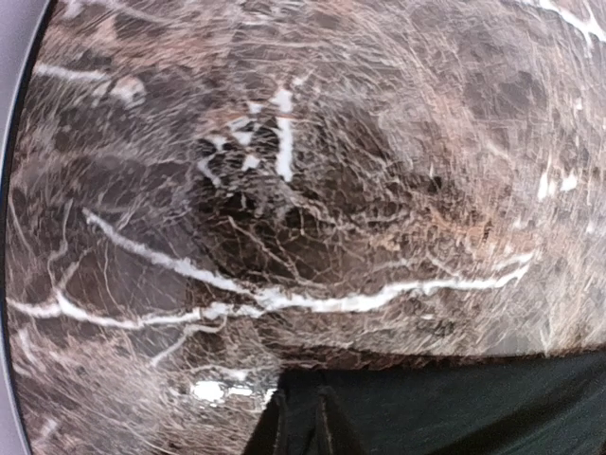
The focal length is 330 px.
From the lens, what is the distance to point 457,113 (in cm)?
13.7

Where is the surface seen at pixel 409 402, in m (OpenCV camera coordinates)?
(0.060, 0.091, 0.146)

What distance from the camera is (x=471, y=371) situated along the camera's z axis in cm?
15.0

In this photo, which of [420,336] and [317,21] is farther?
[420,336]

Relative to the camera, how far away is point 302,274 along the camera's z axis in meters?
0.136

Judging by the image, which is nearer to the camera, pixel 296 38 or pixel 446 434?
pixel 296 38

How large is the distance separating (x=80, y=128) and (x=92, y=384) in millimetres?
124

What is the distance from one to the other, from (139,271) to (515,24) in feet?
0.803

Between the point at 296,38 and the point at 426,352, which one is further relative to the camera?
the point at 426,352

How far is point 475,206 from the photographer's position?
0.143 meters

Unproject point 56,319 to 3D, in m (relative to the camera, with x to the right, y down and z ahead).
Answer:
(-0.116, 0.044, 0.124)

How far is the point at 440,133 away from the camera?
137 mm

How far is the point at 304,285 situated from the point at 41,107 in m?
0.150

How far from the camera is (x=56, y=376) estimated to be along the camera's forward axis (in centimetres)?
12.7

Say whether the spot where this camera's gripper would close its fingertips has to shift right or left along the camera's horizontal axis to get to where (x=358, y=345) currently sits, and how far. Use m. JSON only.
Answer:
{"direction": "right", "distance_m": 0.027}

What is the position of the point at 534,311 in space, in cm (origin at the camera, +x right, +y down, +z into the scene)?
(14.5, 5.0, 15.6)

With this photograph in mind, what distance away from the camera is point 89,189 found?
12.1cm

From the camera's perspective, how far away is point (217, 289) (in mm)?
132

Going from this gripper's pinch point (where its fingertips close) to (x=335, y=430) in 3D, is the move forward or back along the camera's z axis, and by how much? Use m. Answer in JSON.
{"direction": "back", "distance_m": 0.026}

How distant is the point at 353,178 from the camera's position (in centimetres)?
13.5

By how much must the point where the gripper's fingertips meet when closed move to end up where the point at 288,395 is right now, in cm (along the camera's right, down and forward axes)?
(-0.6, 2.5, 4.8)

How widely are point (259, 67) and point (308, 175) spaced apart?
5.1 cm

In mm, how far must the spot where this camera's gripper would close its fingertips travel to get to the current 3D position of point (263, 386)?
53

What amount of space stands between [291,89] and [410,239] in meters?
0.084

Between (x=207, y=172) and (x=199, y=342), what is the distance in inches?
2.90
